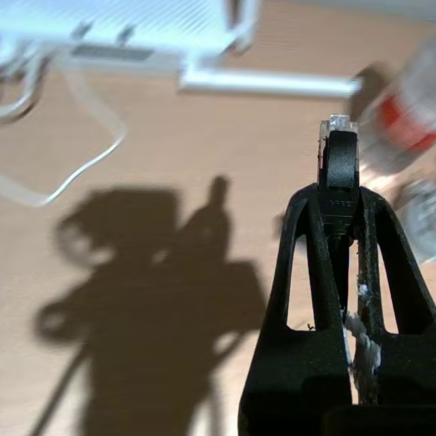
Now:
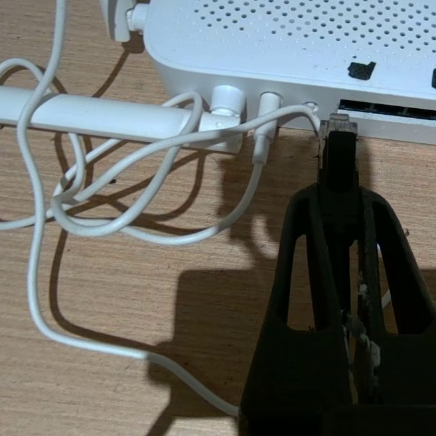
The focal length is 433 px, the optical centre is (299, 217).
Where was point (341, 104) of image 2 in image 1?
[77, 46]
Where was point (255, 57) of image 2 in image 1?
[21, 18]
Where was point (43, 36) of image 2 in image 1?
out of view
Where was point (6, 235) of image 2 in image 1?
out of view
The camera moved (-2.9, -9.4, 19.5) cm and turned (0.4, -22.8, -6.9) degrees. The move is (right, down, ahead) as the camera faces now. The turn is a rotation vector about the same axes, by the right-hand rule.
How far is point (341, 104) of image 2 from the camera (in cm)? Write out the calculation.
Match in image 1: (77, 46)
Lens distortion: small
Corrected for the turn = (77, 46) rotated by (-0.4, 22.8, 6.9) degrees = (285, 53)
Disparity in x = 285 − 341 = -56 px
Pixels from centre = 285 − 299 = -14 px
Depth = (focal length × move right − pixels from centre × move ahead) / disparity = (433 × (-2.9) − (-14) × 19.5) / (-56) = (-1255.7 − (-273)) / (-56) = -982.7 / (-56) = 17.5 cm
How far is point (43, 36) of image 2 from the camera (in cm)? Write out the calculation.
Match in image 1: out of view, so can't triangulate
Depth by eye ≈ 20.1 cm
